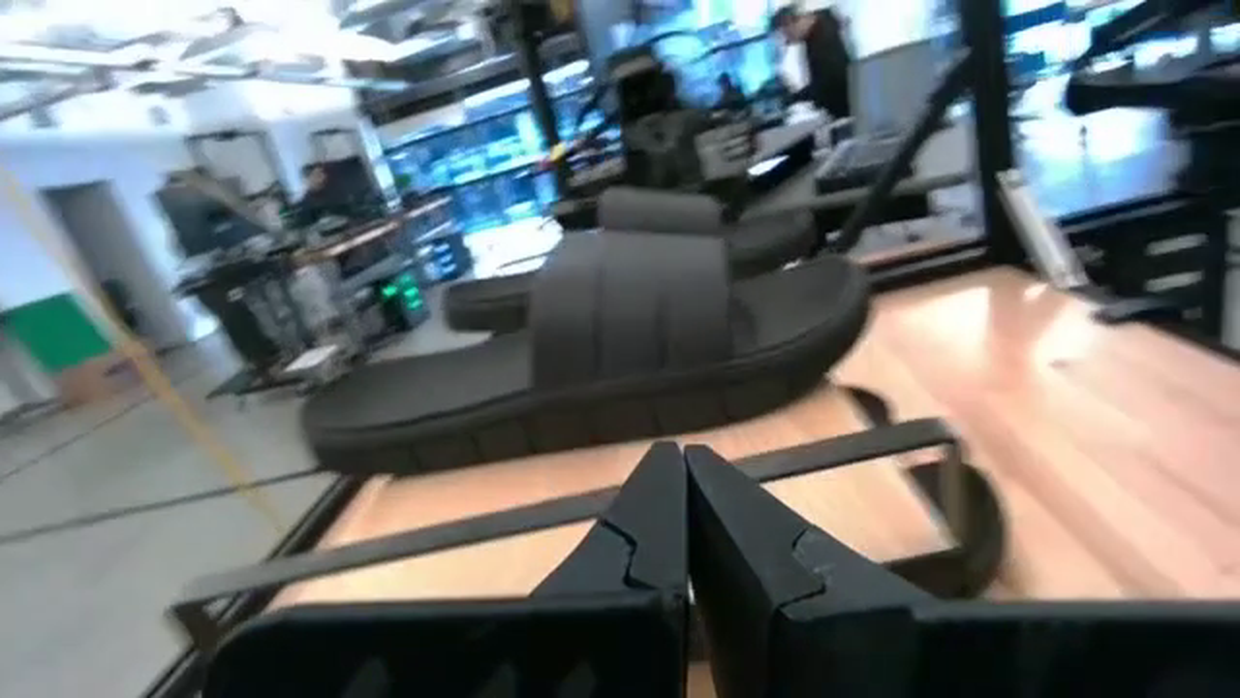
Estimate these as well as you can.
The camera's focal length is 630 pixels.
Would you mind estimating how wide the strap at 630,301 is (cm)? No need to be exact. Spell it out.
Seven centimetres

